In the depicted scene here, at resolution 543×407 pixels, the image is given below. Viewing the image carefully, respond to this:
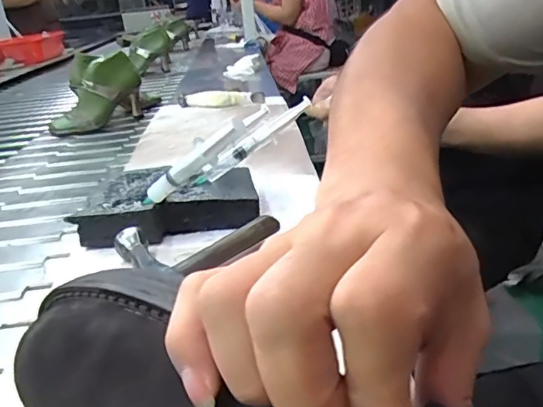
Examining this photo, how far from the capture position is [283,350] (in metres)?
0.137

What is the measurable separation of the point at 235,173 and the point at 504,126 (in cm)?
37.8

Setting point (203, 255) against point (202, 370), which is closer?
point (202, 370)

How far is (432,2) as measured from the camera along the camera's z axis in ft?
1.231

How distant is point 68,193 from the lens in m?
0.798

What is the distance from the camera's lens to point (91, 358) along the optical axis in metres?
0.202

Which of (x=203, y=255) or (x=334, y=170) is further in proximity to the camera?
(x=203, y=255)

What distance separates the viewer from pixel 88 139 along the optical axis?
1089 millimetres

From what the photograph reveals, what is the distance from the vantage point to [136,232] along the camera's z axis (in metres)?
0.440

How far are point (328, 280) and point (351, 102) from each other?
0.628 ft

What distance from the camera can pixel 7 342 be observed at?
0.450m

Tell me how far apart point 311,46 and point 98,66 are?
1.659m

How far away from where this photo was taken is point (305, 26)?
2.446 meters

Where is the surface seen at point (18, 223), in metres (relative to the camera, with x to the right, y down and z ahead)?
(-0.344, 0.027, 0.703)

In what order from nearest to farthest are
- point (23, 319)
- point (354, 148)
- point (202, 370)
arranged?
1. point (202, 370)
2. point (354, 148)
3. point (23, 319)

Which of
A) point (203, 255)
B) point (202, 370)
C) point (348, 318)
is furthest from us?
point (203, 255)

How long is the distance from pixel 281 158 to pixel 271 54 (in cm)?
198.1

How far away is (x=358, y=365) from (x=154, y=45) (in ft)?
6.433

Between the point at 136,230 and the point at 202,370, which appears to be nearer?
the point at 202,370

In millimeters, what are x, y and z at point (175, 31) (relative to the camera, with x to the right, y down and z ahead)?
(-491, -883, 2639)

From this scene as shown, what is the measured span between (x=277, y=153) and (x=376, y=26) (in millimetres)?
298

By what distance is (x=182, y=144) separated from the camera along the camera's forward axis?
2.492 ft

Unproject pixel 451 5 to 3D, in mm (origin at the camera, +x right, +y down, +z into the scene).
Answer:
(124, -137, 354)
